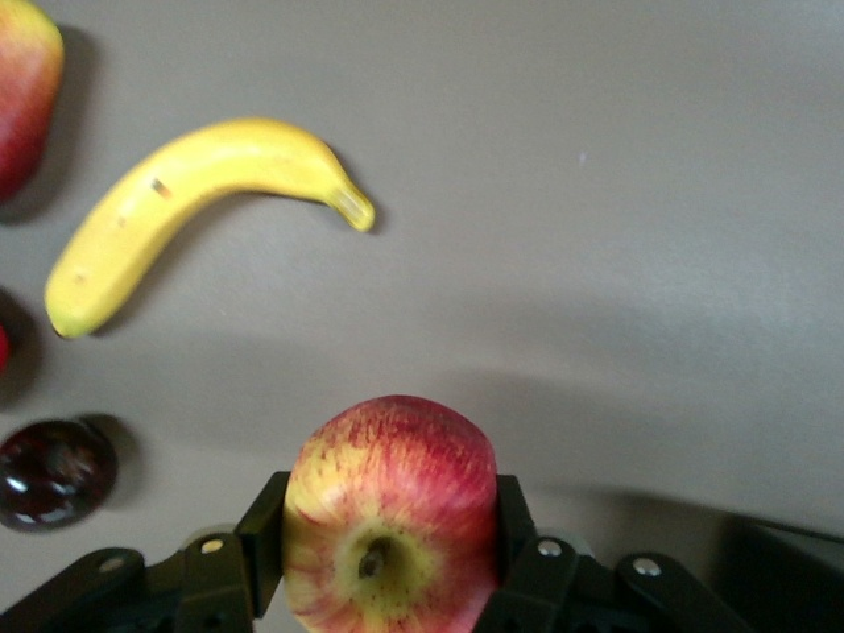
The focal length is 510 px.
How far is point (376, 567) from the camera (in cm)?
12.9
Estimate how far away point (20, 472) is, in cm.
26.3
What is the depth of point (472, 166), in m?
0.298
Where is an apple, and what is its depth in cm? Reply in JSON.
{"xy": [391, 526], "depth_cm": 12.7}
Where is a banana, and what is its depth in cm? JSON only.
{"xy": [220, 158], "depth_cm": 26.3}
